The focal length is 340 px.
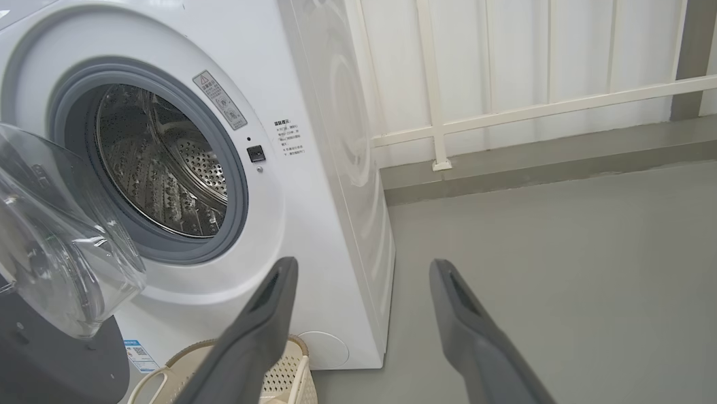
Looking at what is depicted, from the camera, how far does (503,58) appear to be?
1151 millimetres

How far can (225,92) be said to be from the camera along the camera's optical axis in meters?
0.43

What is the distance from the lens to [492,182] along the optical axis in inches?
46.06

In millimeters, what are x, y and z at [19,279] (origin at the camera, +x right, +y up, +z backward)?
(-296, -68, -274)

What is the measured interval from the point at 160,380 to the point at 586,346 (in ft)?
2.43

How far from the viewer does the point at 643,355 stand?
20.96 inches

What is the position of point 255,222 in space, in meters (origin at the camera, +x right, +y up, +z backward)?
(-0.160, -0.031, -0.515)

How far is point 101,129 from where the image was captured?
0.56 metres

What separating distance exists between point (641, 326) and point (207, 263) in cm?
76.8

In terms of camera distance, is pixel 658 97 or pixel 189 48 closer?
pixel 189 48

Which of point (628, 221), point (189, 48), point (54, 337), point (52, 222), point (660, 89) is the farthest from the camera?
point (660, 89)

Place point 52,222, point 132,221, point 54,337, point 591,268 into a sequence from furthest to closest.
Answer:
point 591,268 > point 132,221 > point 52,222 > point 54,337

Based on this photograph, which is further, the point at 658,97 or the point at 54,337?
the point at 658,97

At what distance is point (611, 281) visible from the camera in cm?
68.8

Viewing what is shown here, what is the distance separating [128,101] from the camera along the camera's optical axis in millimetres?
594

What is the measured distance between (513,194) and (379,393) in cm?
79.7

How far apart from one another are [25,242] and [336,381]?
1.704 ft

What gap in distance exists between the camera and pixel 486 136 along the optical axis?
52.18 inches

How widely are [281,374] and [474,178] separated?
0.89 meters

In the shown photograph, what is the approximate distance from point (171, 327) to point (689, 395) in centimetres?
86.2

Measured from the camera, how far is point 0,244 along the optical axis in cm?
27.4

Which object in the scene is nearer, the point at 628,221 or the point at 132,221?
the point at 132,221

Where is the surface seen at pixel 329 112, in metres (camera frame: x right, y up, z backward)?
(-0.044, 0.131, -0.497)
